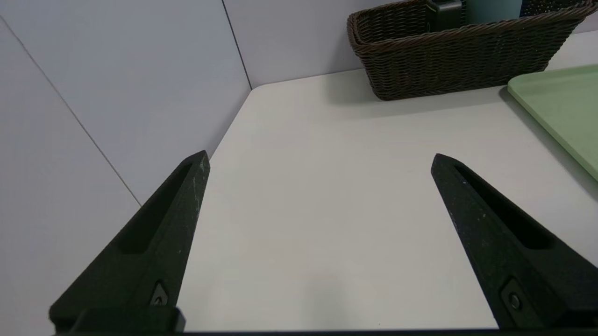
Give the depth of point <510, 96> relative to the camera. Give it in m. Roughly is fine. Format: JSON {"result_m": 0.41}
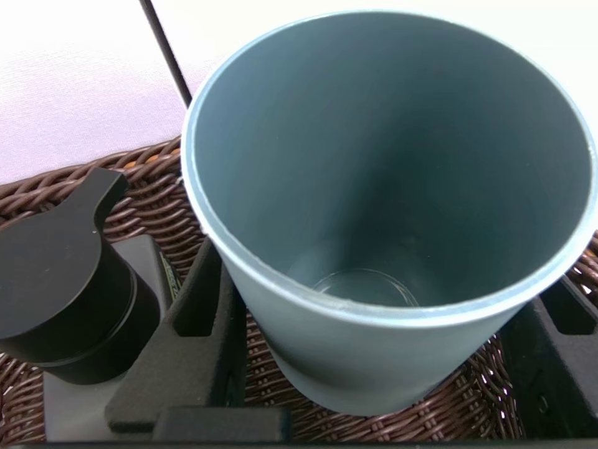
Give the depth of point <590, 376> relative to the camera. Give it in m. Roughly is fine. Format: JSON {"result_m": 0.07}
